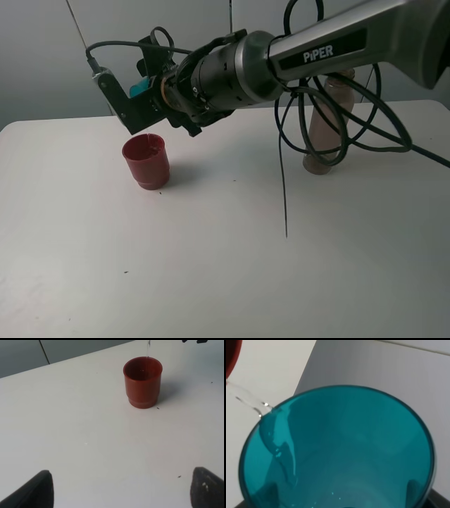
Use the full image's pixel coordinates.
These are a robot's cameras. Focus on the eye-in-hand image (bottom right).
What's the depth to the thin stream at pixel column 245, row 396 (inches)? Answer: About 11.6 inches.
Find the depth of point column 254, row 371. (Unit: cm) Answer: About 29.1 centimetres.
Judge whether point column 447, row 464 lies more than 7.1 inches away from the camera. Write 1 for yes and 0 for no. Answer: 1
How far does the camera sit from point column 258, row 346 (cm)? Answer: About 28.3 centimetres.
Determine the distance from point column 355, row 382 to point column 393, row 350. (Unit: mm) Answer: About 90 millimetres.
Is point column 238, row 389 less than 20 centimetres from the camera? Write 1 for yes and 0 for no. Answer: 0
